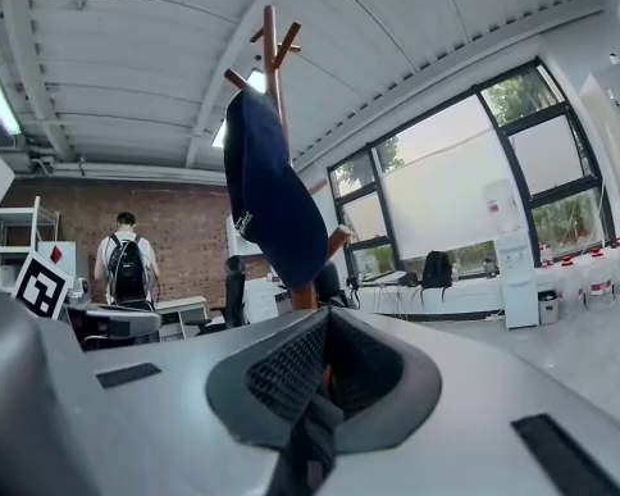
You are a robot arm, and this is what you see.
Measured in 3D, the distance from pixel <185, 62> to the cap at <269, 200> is 2.11 metres.
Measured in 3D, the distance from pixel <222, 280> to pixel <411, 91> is 3.61 metres.
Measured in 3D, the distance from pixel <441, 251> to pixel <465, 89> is 2.01 metres.
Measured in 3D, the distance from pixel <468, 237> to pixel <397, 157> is 1.40 metres.
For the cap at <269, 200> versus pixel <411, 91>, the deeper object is pixel <411, 91>.
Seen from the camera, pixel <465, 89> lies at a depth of 1.34 metres.
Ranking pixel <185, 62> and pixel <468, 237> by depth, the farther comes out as pixel <468, 237>.
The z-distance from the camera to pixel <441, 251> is 2.00 metres.
